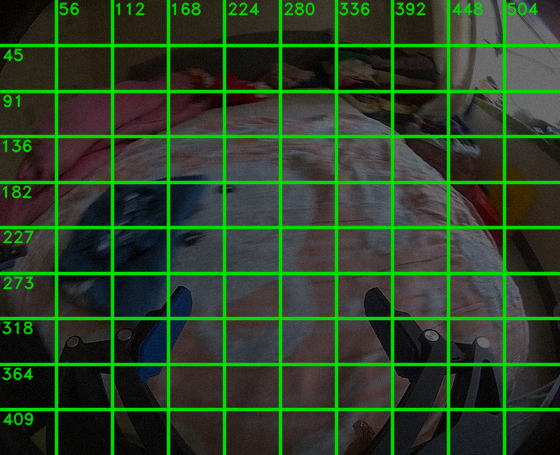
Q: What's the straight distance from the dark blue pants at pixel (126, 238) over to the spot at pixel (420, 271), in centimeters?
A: 31.2
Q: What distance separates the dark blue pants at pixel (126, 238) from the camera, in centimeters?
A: 18.8
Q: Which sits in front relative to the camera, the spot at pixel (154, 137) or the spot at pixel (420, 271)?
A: spot at pixel (420, 271)
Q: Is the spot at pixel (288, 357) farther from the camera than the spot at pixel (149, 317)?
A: Yes.
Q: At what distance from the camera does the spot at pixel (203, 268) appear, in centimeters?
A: 20.5
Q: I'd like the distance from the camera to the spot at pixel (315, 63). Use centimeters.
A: 146.9
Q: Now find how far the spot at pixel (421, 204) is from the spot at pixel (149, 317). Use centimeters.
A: 32.6
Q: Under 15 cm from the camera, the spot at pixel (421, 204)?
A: No.
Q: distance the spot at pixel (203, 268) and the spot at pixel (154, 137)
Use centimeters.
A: 67.0
